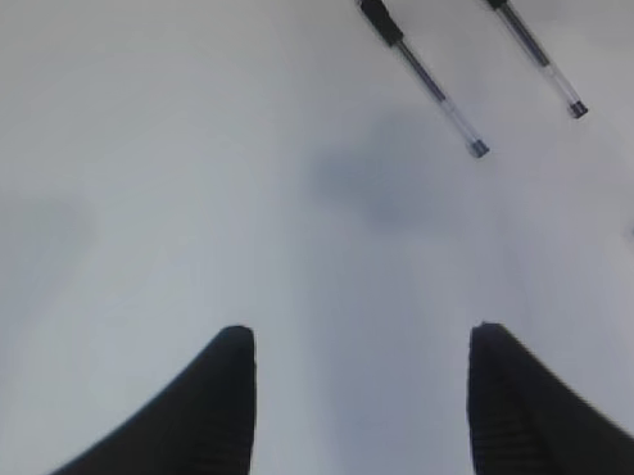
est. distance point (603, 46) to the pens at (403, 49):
5.1 in
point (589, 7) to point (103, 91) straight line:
11.6 in
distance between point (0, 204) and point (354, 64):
7.8 in
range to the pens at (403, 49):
14.2 in
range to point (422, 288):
13.5 in
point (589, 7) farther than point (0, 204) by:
2.4 in
